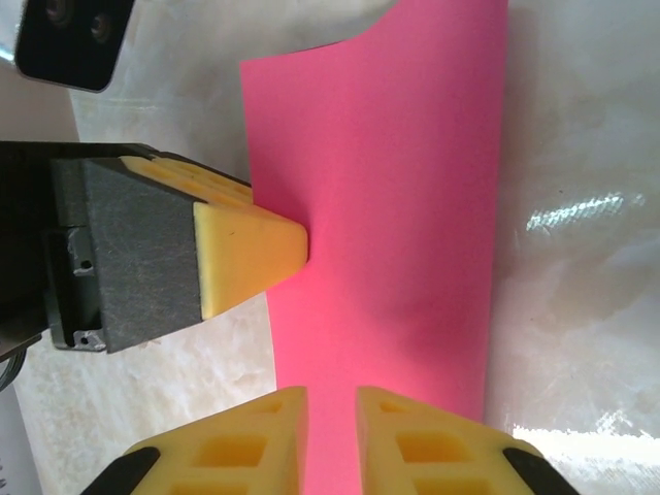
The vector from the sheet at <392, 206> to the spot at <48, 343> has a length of 46.9 centimeters.
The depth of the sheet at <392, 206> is 12.7 centimeters.
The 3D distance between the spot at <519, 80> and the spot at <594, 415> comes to 9.4 centimeters.
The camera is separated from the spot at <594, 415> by 11.1 centimeters.
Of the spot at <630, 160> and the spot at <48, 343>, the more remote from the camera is the spot at <48, 343>.
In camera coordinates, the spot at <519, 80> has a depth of 10.8 centimeters.
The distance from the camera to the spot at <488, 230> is 11.8 centimeters.
